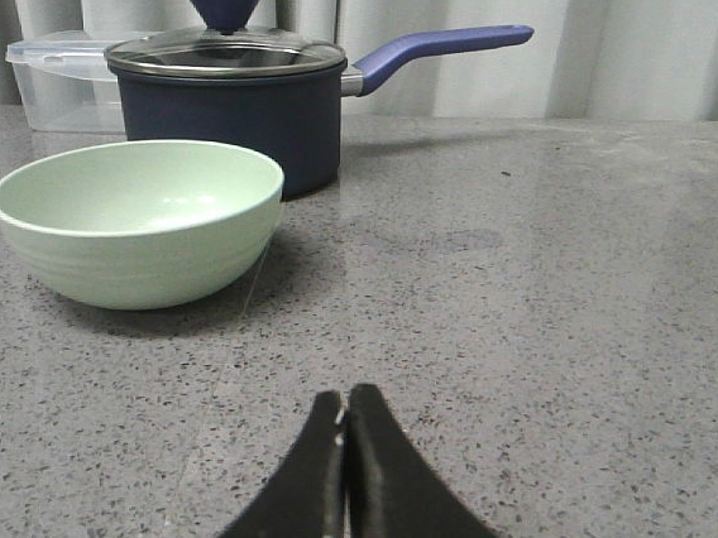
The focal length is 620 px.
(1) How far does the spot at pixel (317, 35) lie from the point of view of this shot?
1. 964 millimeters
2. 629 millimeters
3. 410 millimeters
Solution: 2.
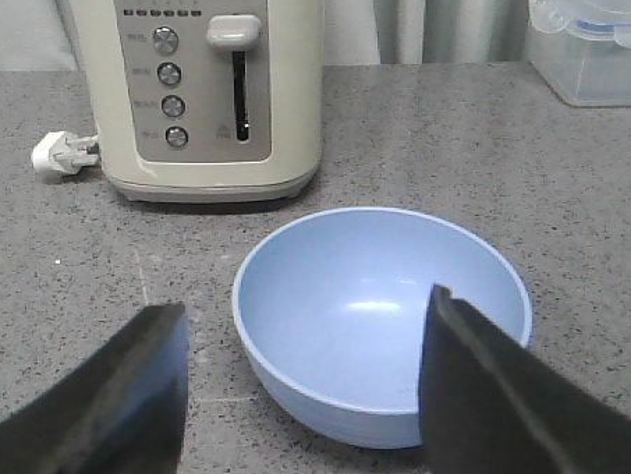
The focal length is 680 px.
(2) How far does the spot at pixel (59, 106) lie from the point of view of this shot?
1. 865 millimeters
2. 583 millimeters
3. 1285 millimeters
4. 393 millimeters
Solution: 2.
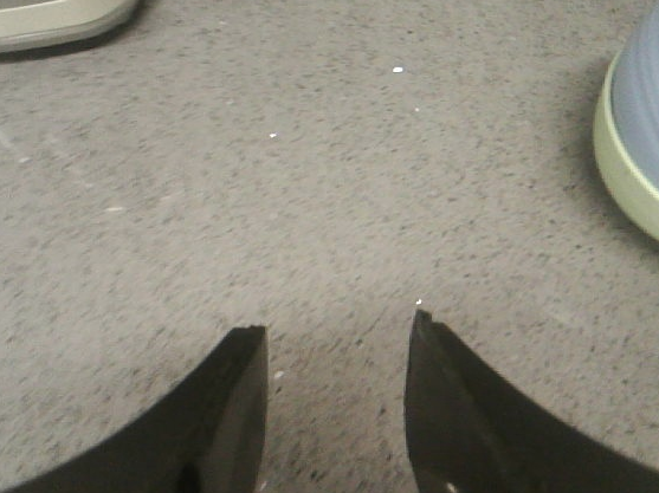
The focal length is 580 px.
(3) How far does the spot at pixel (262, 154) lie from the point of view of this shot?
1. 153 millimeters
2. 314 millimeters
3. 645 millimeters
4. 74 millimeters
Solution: 2.
